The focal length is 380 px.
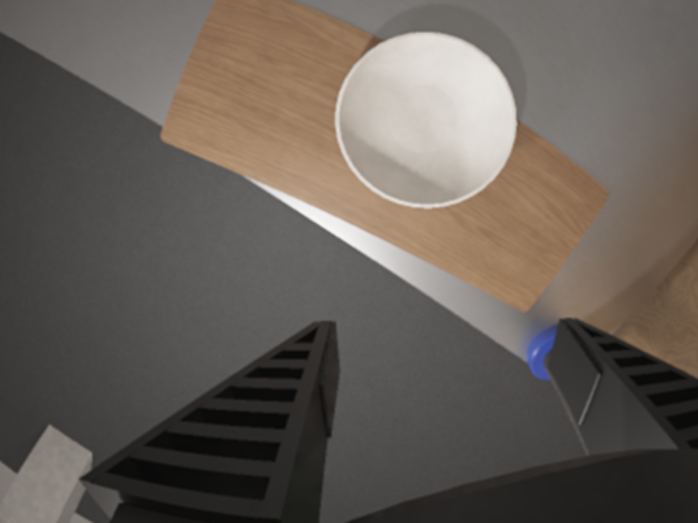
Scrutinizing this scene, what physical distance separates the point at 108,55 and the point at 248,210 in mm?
943

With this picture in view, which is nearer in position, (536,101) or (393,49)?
(393,49)

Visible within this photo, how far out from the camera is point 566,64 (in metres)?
0.350

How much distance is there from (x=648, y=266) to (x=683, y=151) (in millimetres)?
181

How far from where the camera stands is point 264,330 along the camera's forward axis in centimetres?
151.1

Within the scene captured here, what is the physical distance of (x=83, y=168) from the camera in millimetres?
1257

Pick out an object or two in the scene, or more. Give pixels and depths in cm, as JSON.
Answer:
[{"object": "bowl", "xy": [426, 120], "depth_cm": 38.9}]

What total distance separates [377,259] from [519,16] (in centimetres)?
33.8

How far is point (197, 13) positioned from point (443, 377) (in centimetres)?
156.0

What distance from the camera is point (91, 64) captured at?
374 mm

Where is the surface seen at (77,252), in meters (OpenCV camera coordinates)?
(-1.215, -0.071, 1.410)

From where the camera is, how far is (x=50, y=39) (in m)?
0.355

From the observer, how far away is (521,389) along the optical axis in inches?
62.23

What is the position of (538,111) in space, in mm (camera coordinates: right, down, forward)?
(210, -178, 377)

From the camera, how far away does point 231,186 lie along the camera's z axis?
1273 millimetres

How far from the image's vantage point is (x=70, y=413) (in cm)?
188.3

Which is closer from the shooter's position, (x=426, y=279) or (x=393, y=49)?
(x=393, y=49)
